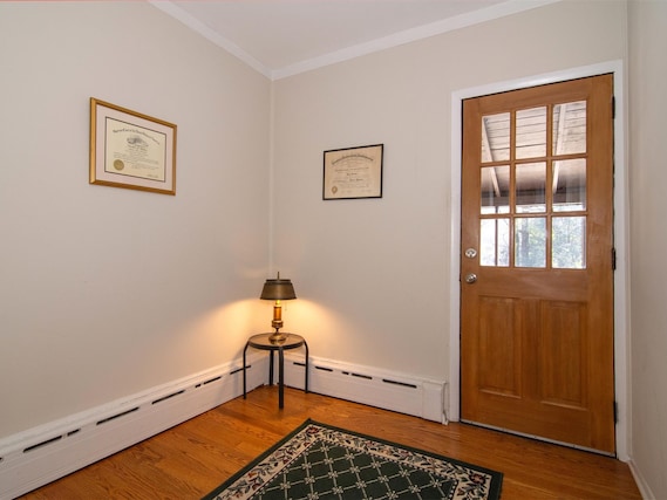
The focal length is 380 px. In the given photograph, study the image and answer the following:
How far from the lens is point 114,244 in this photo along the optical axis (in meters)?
2.01

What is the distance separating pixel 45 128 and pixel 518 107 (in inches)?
101

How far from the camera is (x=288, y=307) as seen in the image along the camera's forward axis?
10.1 ft

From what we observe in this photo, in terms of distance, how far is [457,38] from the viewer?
8.16ft

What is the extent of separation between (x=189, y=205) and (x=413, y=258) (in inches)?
60.5

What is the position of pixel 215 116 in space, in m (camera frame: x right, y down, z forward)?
(-0.84, -0.94, 2.62)

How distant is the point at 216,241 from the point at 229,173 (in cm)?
52

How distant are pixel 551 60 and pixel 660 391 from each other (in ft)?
5.92

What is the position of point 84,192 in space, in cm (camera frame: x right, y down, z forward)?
(-127, -29, 187)

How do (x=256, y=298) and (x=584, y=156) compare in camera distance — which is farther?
(x=256, y=298)

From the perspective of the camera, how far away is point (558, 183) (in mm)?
2228

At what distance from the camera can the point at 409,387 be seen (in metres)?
2.55

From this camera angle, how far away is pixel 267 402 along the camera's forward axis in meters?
2.69

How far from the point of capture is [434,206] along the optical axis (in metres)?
2.53

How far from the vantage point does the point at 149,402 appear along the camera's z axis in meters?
2.14

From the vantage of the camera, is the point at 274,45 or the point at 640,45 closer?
the point at 640,45

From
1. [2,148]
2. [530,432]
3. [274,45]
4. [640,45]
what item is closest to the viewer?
[2,148]

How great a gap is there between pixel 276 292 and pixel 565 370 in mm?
1848

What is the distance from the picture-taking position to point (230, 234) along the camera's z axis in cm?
274

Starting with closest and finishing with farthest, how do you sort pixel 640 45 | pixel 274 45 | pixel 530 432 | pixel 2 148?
pixel 2 148 → pixel 640 45 → pixel 530 432 → pixel 274 45

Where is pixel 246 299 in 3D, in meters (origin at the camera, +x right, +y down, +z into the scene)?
(-0.68, 0.38, 2.91)

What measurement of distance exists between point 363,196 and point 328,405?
4.99 ft
